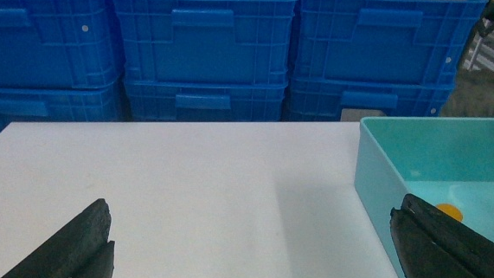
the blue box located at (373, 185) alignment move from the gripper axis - right: 6.6 inches; down: 8.0 inches
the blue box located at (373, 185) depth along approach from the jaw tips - 9.6 inches
